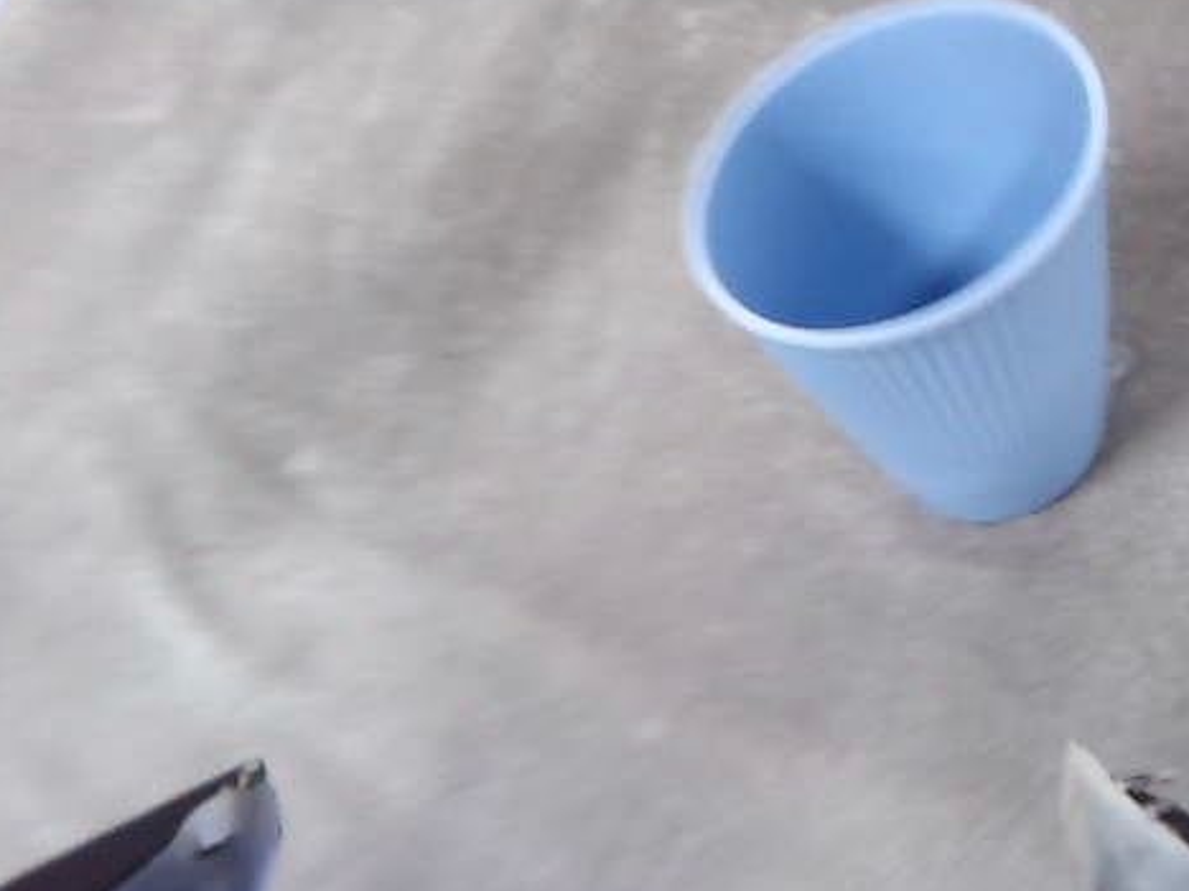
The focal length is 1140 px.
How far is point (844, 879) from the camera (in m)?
0.278
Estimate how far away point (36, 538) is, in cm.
47.5
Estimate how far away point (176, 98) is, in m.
0.569
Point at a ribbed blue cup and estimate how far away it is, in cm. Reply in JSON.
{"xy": [897, 204], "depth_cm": 28.0}
